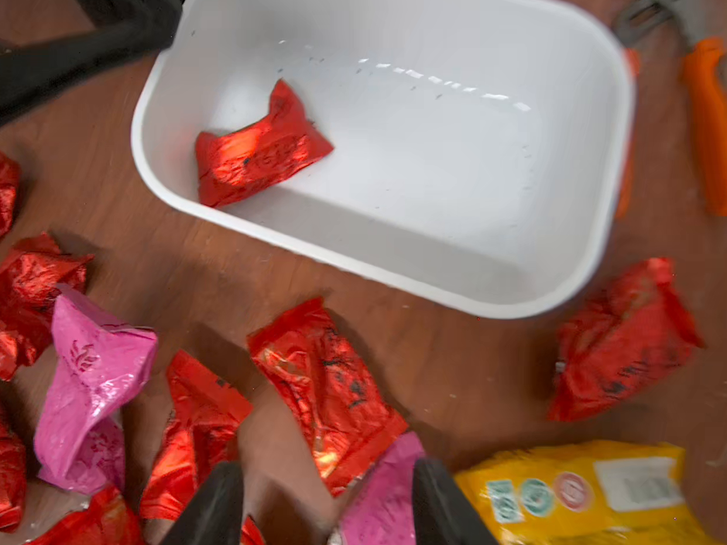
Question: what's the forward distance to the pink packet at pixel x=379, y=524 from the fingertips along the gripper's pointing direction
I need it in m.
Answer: 0.057 m

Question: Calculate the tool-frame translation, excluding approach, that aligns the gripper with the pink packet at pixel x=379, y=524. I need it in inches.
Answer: Right 0.9 in, down 4.2 in

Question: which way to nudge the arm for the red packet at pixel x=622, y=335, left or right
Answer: Right

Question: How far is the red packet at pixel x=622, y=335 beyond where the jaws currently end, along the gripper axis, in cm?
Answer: 10.7 cm

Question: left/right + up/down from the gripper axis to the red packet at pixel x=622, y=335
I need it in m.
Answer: Right 0.152 m, down 0.037 m

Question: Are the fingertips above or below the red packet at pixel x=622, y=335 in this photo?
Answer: Below

